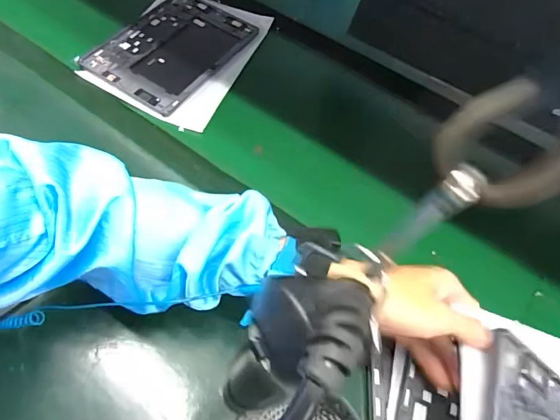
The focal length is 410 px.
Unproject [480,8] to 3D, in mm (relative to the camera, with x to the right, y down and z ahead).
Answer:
(228, -241, 517)

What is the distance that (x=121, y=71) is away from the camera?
55.7cm

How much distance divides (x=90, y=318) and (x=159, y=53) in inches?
16.13

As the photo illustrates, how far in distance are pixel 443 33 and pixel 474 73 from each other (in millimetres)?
73

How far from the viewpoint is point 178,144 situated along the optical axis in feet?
1.679

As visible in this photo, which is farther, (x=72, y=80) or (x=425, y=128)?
(x=425, y=128)

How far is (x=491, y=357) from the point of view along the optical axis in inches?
14.00

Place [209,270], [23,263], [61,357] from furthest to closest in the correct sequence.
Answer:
[61,357] > [209,270] > [23,263]

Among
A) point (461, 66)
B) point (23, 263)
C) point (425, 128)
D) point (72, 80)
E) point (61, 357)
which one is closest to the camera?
point (23, 263)

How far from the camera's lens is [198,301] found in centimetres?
33.2

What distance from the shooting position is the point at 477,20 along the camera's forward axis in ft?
1.722

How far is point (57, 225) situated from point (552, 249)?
0.602 m

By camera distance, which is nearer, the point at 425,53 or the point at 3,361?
the point at 3,361

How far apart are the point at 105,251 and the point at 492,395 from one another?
304 mm

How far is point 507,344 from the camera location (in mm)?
363

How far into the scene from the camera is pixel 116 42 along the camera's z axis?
23.03 inches

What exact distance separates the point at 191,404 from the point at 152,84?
41.0cm

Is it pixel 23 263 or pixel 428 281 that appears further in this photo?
pixel 428 281

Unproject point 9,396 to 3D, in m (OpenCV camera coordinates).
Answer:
(-0.245, 0.167, 0.345)

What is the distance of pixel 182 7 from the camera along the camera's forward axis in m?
0.667

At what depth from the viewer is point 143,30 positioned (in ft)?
2.014

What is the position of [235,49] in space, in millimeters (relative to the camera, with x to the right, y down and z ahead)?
(-77, -260, 641)

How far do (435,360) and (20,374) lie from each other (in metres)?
0.372
